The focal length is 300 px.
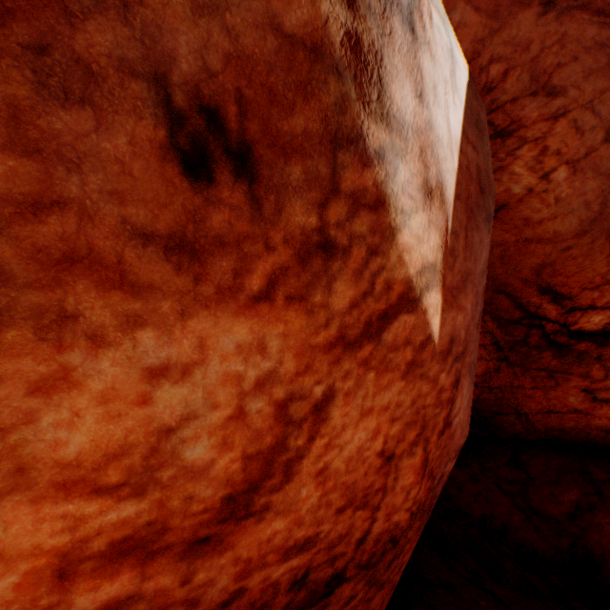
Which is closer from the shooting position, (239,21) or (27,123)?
(27,123)

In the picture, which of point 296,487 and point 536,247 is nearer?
point 296,487

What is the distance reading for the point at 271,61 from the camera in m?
1.39

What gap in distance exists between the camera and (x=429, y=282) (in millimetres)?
2576

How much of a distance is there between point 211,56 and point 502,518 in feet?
26.6

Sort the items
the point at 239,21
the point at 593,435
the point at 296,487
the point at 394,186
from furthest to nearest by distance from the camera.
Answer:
the point at 593,435
the point at 296,487
the point at 394,186
the point at 239,21

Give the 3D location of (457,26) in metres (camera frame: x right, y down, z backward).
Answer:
(2.96, -5.39, -5.90)

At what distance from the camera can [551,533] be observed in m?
5.46

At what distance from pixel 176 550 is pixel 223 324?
148 centimetres

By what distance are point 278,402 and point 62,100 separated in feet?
5.79

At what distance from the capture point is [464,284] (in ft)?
11.0

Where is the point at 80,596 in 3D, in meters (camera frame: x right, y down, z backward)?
(-1.20, 1.56, -1.64)

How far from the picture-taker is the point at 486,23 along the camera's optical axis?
571cm

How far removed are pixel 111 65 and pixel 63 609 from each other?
2.59 m

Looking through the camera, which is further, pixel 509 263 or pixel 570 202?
pixel 509 263

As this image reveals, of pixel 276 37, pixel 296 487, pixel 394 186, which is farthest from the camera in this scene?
pixel 296 487

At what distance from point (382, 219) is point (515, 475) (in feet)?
24.4

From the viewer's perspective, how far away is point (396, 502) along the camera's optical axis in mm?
3076

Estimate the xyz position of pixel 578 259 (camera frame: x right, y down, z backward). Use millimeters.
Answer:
(5092, -844, -5688)

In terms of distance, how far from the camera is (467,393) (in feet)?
13.0

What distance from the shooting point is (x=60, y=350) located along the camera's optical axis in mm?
1279

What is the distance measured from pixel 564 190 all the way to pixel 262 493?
6855 millimetres

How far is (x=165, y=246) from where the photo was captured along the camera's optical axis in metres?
1.38
